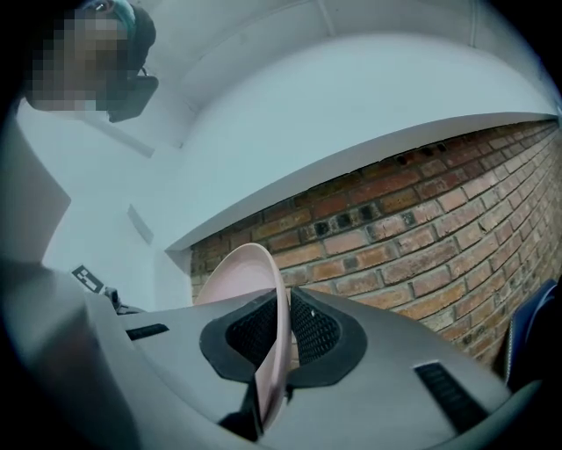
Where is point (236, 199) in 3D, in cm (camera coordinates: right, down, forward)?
(-13.2, -6.9, 35.1)

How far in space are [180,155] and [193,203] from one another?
28.92 inches

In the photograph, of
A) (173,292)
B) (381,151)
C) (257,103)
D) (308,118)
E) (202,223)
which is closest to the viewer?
(381,151)

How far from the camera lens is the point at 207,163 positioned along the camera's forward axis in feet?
1.644

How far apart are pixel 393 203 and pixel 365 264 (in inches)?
7.26

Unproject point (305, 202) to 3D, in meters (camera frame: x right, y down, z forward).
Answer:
(0.066, -0.070, 0.424)

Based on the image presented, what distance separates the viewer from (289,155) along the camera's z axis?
12.01 inches

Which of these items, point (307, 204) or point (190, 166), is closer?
point (307, 204)

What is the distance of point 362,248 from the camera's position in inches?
12.48

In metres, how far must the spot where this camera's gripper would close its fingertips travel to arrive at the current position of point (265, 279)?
0.045

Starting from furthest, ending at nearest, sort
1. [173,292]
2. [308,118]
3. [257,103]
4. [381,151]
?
[173,292] → [257,103] → [308,118] → [381,151]

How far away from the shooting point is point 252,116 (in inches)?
17.56

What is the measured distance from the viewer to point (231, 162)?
1.345 ft

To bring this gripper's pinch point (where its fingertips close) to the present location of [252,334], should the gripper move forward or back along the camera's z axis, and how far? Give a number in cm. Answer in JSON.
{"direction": "back", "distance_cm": 3.8}

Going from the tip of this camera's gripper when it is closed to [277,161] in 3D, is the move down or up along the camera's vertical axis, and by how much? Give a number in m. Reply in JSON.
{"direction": "up", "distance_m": 0.212}

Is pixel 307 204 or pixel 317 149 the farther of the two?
pixel 307 204

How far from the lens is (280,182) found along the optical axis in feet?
1.039

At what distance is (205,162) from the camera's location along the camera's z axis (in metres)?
0.519

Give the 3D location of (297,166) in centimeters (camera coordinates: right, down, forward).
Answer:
(2.9, -13.1, 28.8)

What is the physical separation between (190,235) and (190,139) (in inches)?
33.48

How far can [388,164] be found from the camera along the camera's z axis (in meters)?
0.324

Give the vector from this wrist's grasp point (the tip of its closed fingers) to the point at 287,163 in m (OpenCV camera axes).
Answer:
(0.014, -0.199, 0.195)

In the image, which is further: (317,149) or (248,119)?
(248,119)

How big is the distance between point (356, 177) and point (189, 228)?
610 mm

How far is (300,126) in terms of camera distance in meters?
0.314

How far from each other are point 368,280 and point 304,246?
0.199 m
